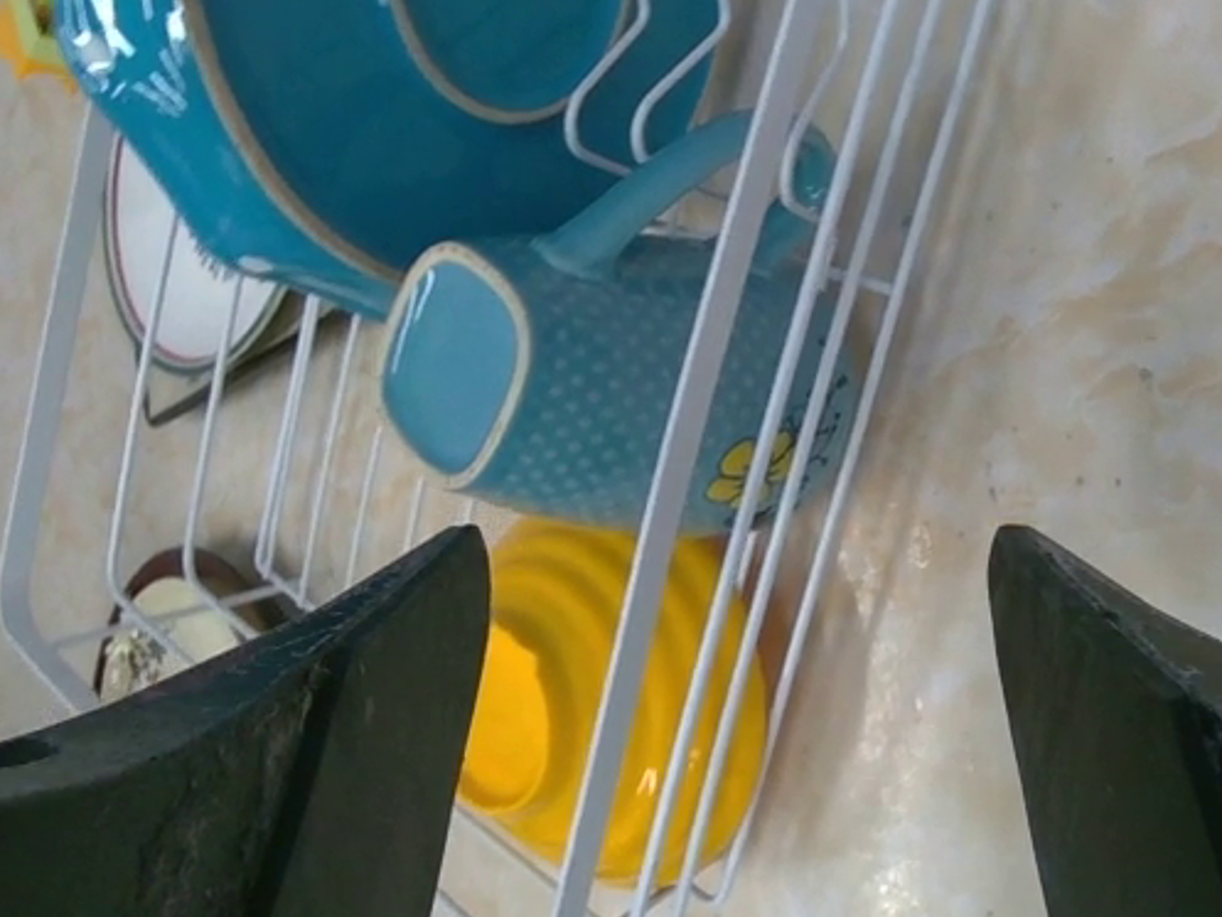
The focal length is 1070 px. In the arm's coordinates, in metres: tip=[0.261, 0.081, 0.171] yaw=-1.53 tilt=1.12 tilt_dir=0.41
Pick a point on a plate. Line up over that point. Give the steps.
Plate: pixel (205, 330)
Where the gripper would land: (1107, 542)
Offset right in the picture ≈ -0.416 m
Offset up in the picture ≈ 0.096 m
Picture right, in the arm's axes = (cos(yaw), sin(yaw)) = (cos(-1.53), sin(-1.53)) = (0.041, -0.999)
Picture up, in the arm's axes = (-sin(yaw), cos(yaw)) = (0.999, 0.041)
Move = offset right × picture right + offset up × picture up = -0.416 × (0.041, -0.999) + 0.096 × (0.999, 0.041) = (0.079, 0.420) m
Target = tip + move = (0.261, 0.081) + (0.079, 0.420) = (0.340, 0.501) m
Length of the move = √(0.079² + 0.420²) = 0.427 m
Lined up to begin with (within 0.02 m)? 0.427 ≥ 0.02, so no
